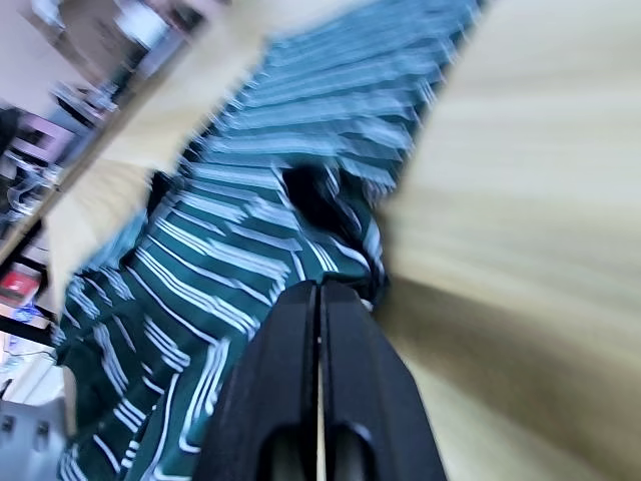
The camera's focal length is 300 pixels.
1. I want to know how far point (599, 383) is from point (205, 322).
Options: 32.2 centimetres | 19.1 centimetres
19.1 centimetres
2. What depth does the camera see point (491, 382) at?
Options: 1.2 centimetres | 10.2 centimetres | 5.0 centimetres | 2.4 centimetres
10.2 centimetres
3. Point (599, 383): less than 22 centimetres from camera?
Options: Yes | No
Yes
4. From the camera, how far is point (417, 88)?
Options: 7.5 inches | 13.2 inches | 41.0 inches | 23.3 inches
7.5 inches
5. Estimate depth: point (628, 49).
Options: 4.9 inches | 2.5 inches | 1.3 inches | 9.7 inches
4.9 inches
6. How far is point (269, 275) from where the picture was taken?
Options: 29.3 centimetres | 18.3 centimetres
18.3 centimetres
